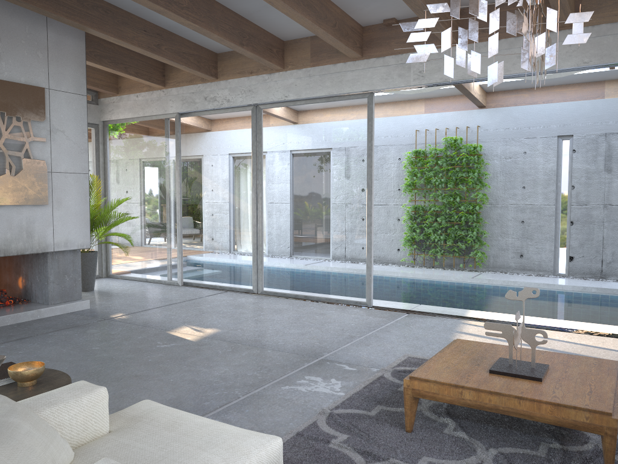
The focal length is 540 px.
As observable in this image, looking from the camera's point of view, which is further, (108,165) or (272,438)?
(108,165)

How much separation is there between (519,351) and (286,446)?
1.76 m

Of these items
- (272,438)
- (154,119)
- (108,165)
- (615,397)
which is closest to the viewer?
(272,438)

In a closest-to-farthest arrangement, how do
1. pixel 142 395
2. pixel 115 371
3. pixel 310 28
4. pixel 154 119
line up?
pixel 142 395 < pixel 115 371 < pixel 310 28 < pixel 154 119

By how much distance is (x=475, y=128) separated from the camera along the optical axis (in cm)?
1014

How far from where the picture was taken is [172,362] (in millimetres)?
4590

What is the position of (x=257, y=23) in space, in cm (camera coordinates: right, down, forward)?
(-64, -258, 665)

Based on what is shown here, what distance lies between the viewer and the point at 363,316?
639 cm

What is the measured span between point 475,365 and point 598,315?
13.9ft

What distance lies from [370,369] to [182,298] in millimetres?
3835

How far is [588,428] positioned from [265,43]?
5.71 m

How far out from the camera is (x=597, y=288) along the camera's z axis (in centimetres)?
834

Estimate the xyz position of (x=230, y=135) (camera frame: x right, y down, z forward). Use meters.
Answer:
(-1.18, -1.44, 7.99)

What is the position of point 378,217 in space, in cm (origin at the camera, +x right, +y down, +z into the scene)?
(146, -31, 1129)

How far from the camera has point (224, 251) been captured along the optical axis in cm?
817

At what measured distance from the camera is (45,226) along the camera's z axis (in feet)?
20.6

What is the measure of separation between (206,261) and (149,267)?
1198mm

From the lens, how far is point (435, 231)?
10478mm

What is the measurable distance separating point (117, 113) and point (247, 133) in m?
2.70

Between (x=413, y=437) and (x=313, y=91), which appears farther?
(x=313, y=91)

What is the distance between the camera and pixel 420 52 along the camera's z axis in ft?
8.32

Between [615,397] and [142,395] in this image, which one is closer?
[615,397]

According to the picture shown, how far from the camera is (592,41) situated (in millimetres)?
5330
